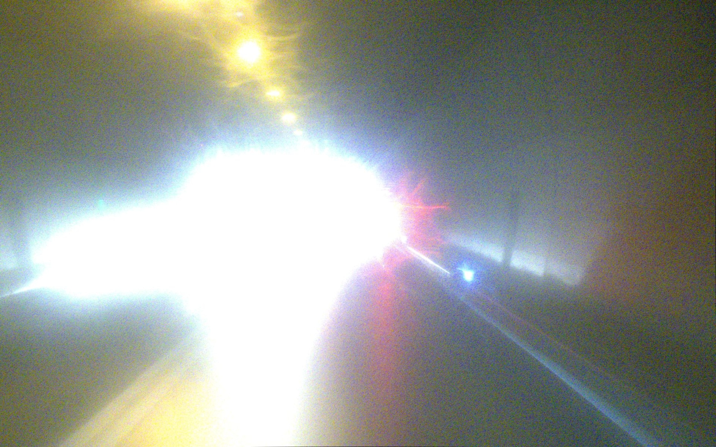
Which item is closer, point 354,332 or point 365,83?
point 354,332

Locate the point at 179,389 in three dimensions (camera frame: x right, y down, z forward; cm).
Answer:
(-144, 139, 1049)

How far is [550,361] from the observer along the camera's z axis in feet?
41.0

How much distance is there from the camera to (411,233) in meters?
27.8

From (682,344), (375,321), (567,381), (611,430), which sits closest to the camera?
(611,430)

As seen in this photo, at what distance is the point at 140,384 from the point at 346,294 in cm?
1715

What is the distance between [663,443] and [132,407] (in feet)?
12.5

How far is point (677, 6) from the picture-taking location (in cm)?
1340

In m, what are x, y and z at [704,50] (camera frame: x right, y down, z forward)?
(3.47, -1.67, 12.72)

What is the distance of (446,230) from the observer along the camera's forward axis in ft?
90.1

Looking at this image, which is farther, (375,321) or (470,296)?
(375,321)

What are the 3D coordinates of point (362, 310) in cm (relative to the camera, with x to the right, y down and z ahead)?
(16, 196, 2747)

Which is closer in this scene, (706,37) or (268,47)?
(706,37)

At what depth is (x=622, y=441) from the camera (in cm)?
830

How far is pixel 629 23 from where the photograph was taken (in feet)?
51.5

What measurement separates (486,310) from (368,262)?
31.2 feet

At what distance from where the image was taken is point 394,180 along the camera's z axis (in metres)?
27.6

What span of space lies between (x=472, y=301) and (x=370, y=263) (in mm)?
8249

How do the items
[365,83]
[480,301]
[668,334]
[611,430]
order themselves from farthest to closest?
[365,83], [480,301], [668,334], [611,430]

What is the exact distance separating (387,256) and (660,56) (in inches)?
531

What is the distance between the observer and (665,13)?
14.0 m

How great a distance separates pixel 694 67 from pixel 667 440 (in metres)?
6.23

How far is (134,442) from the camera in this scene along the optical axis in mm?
8152
